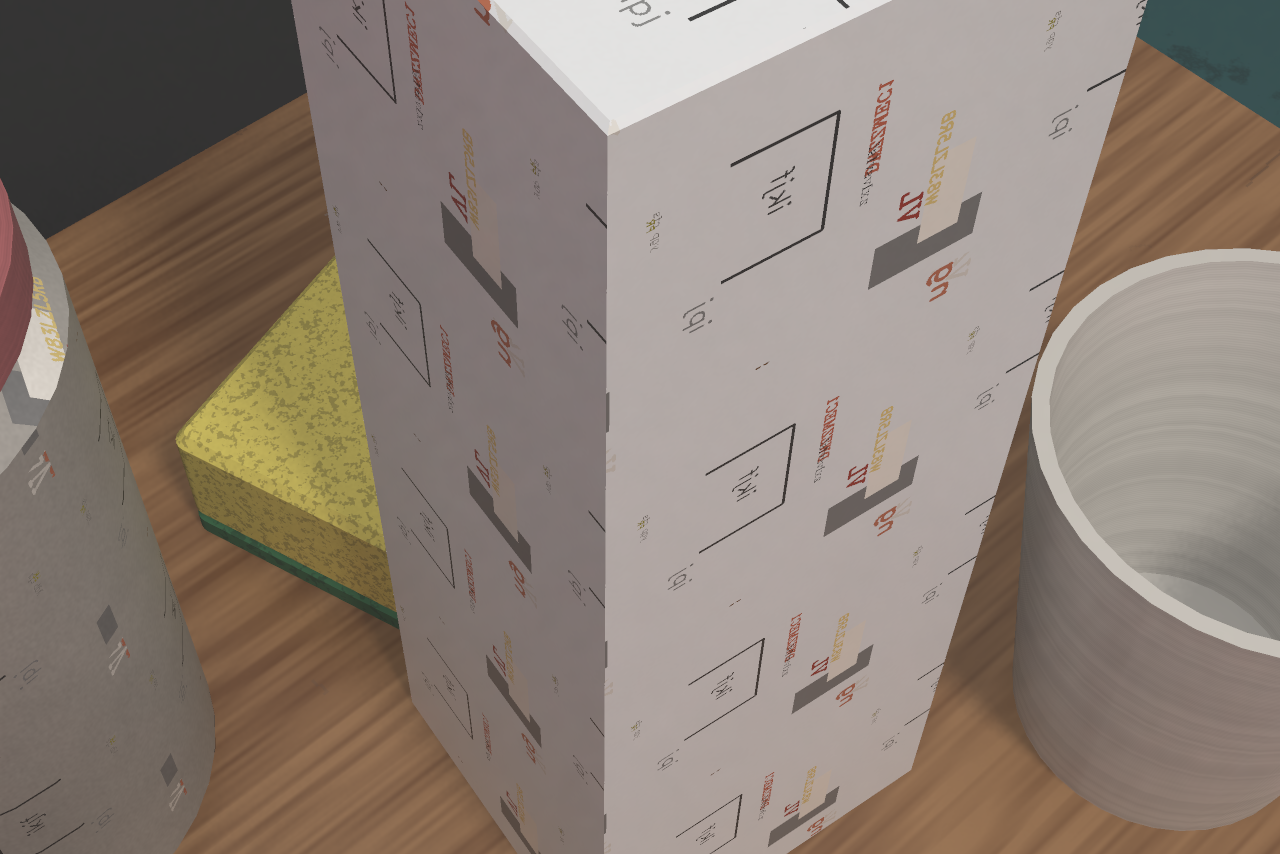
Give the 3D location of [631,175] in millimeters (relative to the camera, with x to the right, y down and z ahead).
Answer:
(-1, -24, 171)

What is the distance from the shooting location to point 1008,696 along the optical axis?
373 millimetres

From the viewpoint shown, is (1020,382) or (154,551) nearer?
(1020,382)

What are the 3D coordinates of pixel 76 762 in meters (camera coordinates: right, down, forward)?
(-0.092, 0.055, 0.297)

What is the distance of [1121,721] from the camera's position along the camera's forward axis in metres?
0.323

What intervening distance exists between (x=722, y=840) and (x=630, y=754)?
6.1cm

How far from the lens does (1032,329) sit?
250 mm

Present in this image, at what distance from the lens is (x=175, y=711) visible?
0.326 m

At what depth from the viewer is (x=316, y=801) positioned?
0.357 m

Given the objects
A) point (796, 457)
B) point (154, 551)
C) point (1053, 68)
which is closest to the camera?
point (1053, 68)

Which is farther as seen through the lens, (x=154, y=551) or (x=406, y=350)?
(x=154, y=551)

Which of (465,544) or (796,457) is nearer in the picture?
(796,457)

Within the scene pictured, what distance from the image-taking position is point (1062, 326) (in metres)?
0.317

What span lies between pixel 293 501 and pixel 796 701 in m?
0.118

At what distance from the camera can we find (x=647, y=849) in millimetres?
303

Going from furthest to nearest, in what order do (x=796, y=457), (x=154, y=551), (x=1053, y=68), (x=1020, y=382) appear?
(x=154, y=551) > (x=1020, y=382) > (x=796, y=457) > (x=1053, y=68)

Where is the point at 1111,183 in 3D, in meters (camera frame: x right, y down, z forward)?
(0.119, -0.061, 0.461)

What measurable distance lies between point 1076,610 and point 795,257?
13.2cm

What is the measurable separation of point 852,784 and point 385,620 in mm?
103

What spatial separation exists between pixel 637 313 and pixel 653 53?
29mm

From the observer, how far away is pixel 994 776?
1.190ft

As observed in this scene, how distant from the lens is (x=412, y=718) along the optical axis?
1.208 ft

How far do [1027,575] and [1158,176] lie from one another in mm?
171
